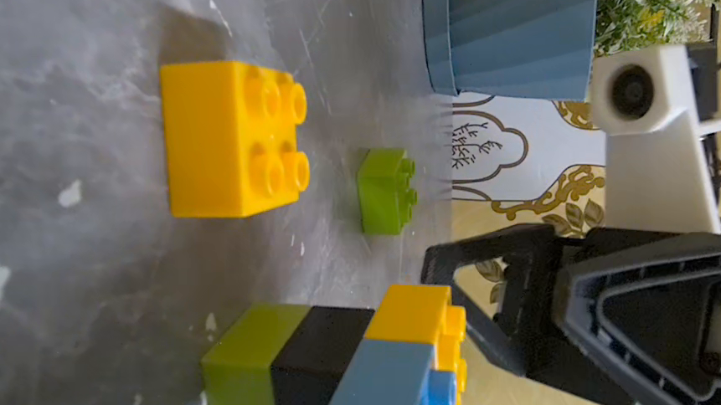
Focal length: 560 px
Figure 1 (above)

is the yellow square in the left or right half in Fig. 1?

Left.

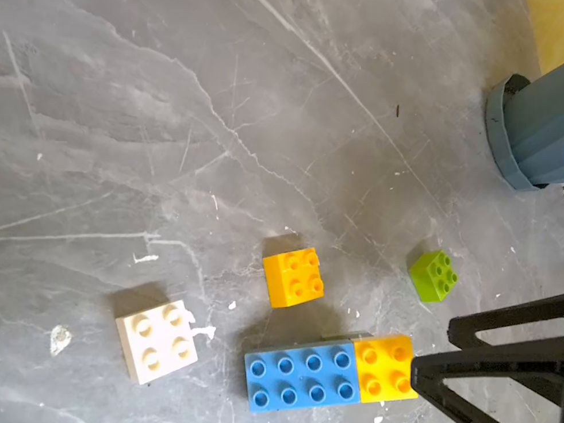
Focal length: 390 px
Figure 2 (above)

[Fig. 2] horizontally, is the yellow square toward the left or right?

Right.

